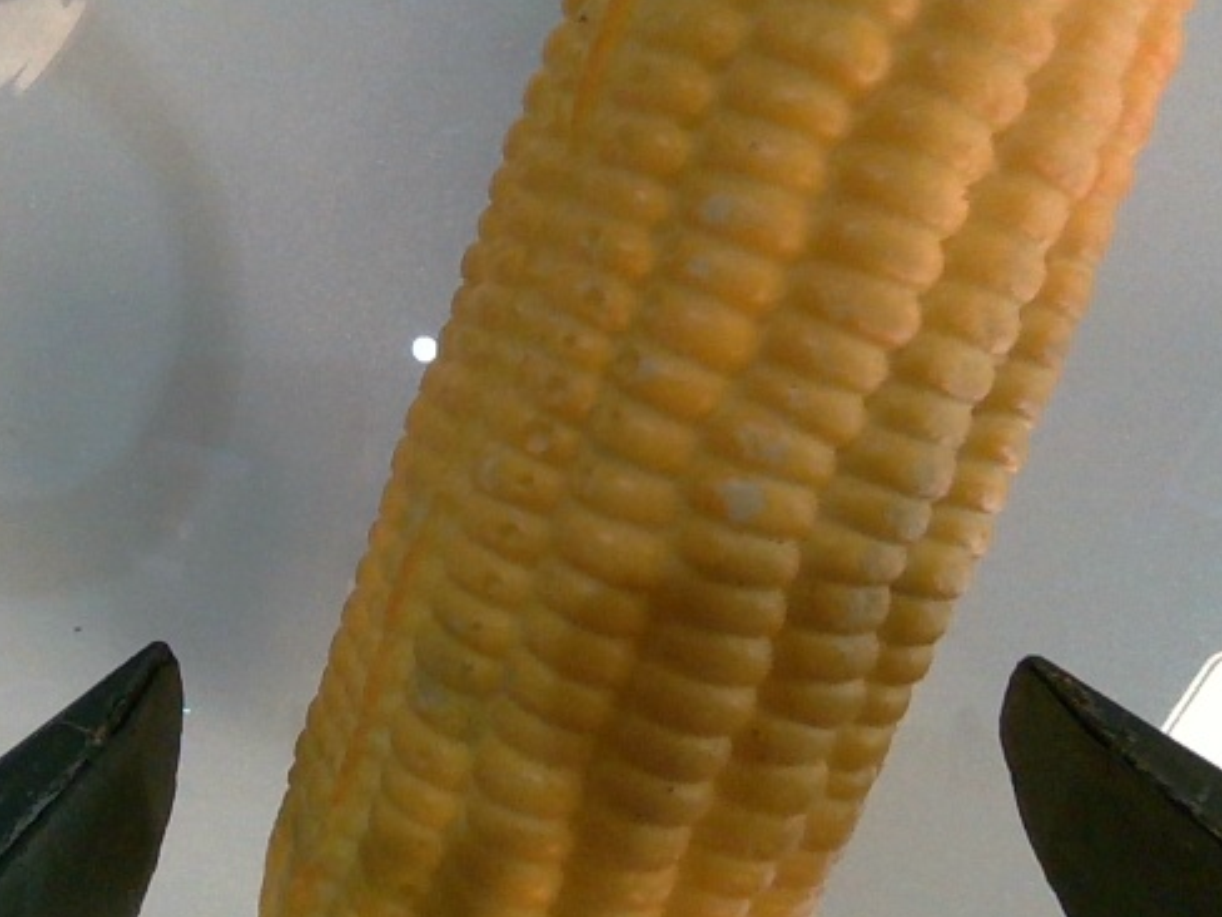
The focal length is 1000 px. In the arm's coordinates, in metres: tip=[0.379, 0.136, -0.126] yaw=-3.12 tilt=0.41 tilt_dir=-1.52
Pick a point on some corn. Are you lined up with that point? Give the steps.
Corn: pixel (709, 479)
Where the gripper would land: (587, 686)
Gap right in the image ≈ 0.006 m
Gap up in the image ≈ 0.026 m
Image right, in the arm's axes = (cos(yaw), sin(yaw)) = (cos(-3.12), sin(-3.12)) = (-1.000, -0.022)
Image up, in the arm's axes = (-sin(yaw), cos(yaw)) = (0.022, -1.000)
Move = gap right × image right + gap up × image up = 0.006 × (-1.000, -0.022) + 0.026 × (0.022, -1.000) = (-0.005, -0.026) m
Target = tip + move = (0.379, 0.136) + (-0.005, -0.026) = (0.374, 0.110) m
Distance to move = √((-0.005)² + (-0.026)²) = 0.026 m
Lined up (within 0.02 m)? 0.026 ≥ 0.02, so no
